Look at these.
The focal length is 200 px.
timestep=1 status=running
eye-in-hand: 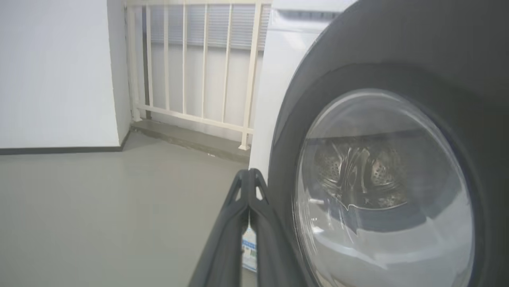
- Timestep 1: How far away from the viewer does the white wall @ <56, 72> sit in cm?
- Around 104 centimetres
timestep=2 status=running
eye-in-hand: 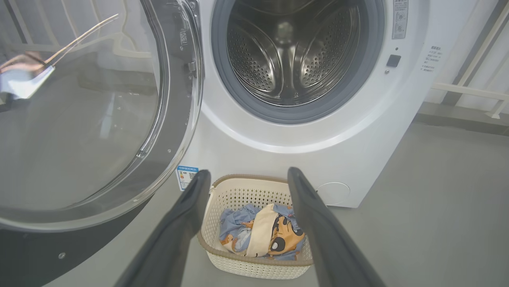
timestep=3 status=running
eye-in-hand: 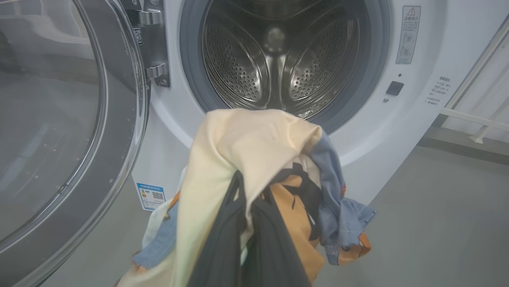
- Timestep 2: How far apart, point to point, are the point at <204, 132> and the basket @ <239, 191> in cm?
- Around 20 centimetres
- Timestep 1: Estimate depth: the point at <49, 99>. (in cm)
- Around 106 centimetres
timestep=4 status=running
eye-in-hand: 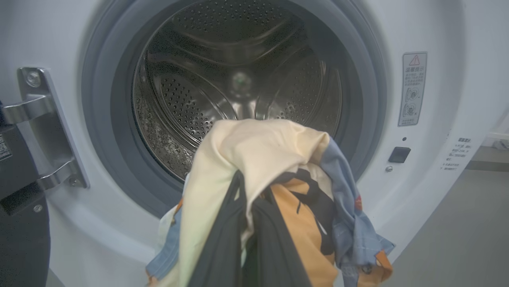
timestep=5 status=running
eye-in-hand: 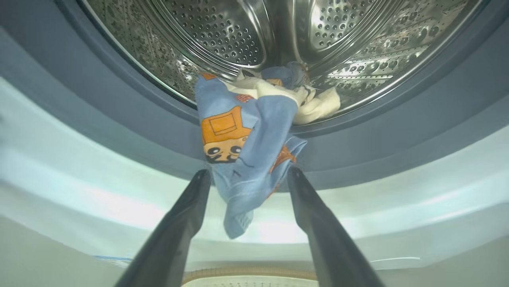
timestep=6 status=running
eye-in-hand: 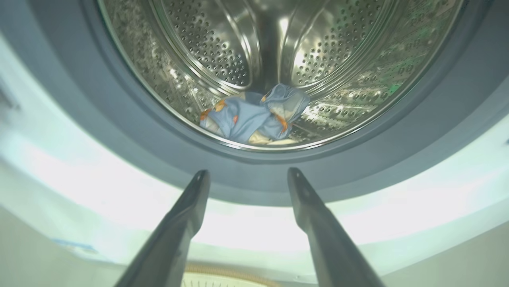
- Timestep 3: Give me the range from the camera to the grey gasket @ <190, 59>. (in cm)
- Around 31 centimetres
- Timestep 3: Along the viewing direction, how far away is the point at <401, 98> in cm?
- Around 33 centimetres
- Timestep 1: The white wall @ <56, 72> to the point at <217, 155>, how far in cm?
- Around 103 centimetres
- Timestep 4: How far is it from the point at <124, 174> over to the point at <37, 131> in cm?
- Around 9 centimetres
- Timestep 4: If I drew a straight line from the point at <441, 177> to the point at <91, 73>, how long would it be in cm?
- Around 39 centimetres
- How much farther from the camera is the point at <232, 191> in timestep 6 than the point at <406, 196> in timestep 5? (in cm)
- 5 centimetres
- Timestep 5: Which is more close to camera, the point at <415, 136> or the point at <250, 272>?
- The point at <415, 136>
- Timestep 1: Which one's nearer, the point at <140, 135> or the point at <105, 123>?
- The point at <105, 123>
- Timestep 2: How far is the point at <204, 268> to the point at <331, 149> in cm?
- Around 42 centimetres
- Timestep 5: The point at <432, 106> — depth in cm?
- Around 13 centimetres
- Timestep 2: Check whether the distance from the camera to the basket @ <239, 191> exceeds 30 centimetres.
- Yes
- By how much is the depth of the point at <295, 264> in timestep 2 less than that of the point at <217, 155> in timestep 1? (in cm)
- 103 centimetres
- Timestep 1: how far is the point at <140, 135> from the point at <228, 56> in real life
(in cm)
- Around 100 centimetres
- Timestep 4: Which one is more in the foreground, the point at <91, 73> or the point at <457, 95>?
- The point at <91, 73>
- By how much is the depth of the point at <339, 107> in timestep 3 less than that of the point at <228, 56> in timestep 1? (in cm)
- 92 centimetres
